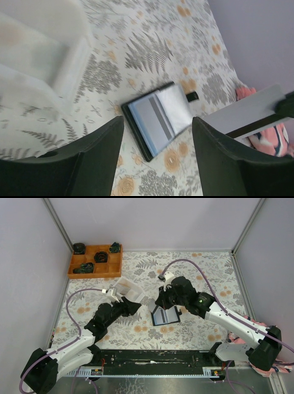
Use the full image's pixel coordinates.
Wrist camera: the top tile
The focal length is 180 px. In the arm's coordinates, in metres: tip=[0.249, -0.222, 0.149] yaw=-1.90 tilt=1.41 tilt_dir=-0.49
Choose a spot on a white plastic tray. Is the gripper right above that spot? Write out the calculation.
White plastic tray: at (31, 47)
Spot straight below the gripper: (87, 145)
Offset right in the image ~ -0.095 m
Offset up in the image ~ 0.109 m
Image right, in the arm's axes = (cos(yaw), sin(yaw)) = (cos(-1.90), sin(-1.90)) = (-0.323, -0.946)
Image up, in the arm's axes = (-sin(yaw), cos(yaw)) = (0.946, -0.323)
Move = offset right * image right + offset up * image up = -0.095 * (-0.323, -0.946) + 0.109 * (0.946, -0.323) = (0.134, 0.055) m
New position = tip + move = (0.249, -0.222) + (0.134, 0.055) = (0.383, -0.167) m
Length of the move = sqrt(0.134**2 + 0.055**2) = 0.145 m
Lined up (within 0.02 m)? 0.145 >= 0.02, so no
